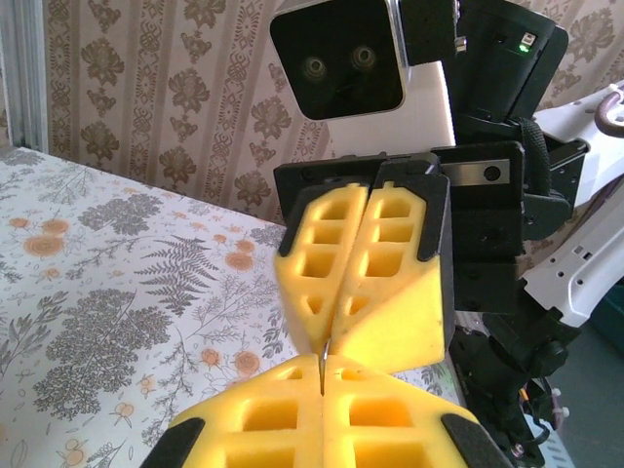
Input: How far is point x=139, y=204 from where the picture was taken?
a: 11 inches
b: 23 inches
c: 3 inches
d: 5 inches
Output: b
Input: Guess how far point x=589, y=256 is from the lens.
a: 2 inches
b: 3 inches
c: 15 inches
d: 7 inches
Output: c
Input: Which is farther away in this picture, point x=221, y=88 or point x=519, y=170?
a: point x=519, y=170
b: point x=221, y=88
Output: b
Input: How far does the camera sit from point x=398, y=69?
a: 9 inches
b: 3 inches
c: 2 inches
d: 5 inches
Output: d
